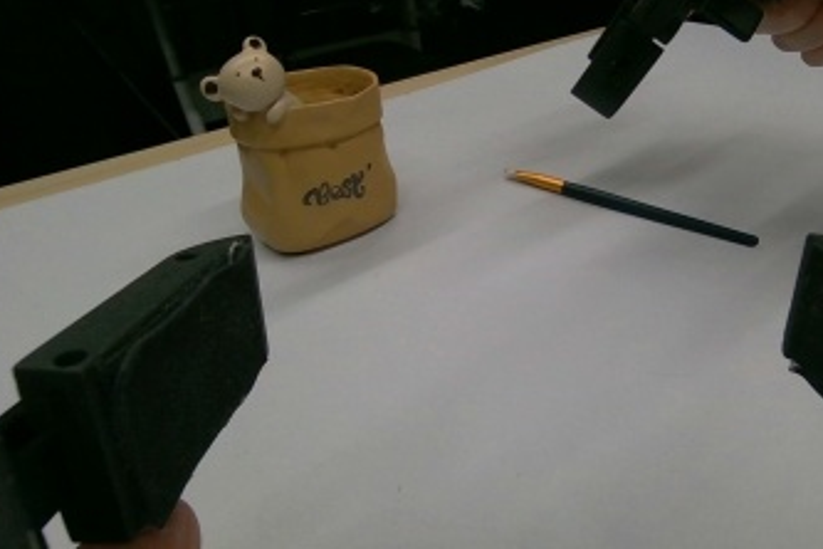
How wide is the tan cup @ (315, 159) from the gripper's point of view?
7.1 cm
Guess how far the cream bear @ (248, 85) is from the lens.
22.9 cm
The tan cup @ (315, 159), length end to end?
10.0 cm
